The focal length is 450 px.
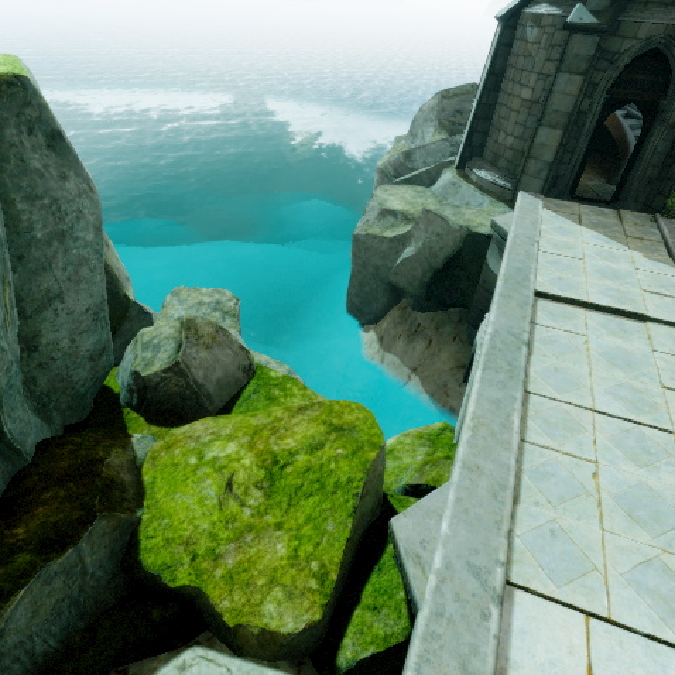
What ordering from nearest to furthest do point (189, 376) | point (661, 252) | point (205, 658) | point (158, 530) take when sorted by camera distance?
1. point (205, 658)
2. point (158, 530)
3. point (189, 376)
4. point (661, 252)

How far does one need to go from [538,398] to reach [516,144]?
34.2 ft

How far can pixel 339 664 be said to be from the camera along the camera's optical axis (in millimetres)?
4245

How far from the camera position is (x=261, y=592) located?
4.37 metres

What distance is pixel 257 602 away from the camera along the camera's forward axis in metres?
4.28

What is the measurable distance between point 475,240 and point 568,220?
7.70ft

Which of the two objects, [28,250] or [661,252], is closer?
[28,250]

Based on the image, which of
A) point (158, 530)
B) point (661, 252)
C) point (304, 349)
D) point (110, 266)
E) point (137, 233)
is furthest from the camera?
point (137, 233)

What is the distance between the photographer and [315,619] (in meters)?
4.32

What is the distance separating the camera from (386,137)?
78846 mm

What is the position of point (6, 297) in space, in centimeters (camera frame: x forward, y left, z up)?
(431, 318, 37)

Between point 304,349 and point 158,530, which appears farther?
point 304,349

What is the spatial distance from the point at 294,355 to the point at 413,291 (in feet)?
18.3

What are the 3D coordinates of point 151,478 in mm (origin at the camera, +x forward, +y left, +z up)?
(5144, 2195, -1670)

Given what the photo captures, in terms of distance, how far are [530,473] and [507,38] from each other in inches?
545

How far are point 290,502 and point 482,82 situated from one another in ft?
49.4

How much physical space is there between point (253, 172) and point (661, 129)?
178 ft

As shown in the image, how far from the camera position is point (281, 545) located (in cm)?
478

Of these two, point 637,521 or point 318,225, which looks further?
point 318,225

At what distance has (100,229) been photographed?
5.85 meters

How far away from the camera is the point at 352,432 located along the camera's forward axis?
564 cm

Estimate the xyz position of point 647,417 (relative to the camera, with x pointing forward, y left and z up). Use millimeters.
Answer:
(6272, -4278, -1131)

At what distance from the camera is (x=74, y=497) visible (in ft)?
14.1
